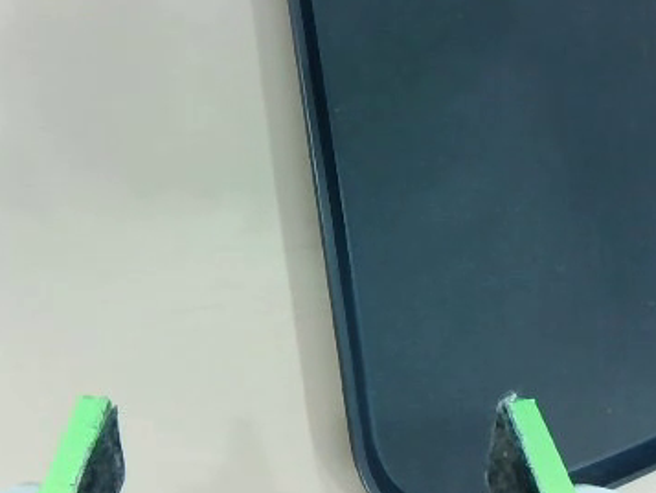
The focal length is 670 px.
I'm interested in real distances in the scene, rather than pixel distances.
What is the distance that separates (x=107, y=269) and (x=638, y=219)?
27.4 centimetres

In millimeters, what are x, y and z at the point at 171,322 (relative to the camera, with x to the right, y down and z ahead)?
(-63, 31, 262)

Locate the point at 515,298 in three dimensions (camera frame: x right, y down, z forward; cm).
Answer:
(9.0, 2.5, 30.9)

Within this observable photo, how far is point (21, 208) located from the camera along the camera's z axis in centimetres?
24.7

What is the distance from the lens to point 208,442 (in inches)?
10.30

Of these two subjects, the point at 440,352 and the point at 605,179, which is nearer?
the point at 440,352

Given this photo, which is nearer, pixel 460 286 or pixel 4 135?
pixel 4 135

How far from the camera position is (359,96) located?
0.964ft

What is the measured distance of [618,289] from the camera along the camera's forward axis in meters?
0.330

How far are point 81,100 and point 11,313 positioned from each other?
92 millimetres

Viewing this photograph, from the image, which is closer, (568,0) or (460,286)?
(460,286)

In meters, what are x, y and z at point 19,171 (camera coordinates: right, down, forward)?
(-0.125, -0.030, 0.248)

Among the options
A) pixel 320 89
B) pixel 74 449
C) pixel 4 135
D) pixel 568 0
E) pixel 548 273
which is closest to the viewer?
pixel 74 449

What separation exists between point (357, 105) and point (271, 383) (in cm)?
12.7

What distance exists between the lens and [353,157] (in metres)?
0.290

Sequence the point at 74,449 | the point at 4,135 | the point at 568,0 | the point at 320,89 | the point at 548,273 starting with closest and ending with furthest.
the point at 74,449 → the point at 4,135 → the point at 320,89 → the point at 548,273 → the point at 568,0

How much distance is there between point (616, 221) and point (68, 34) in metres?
0.287

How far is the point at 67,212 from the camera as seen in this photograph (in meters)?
0.253

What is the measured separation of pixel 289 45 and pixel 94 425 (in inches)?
8.41

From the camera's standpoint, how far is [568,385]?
31.4 cm

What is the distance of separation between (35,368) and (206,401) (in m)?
0.071

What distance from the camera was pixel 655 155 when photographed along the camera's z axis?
0.347 meters

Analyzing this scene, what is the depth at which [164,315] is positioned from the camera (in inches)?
10.28
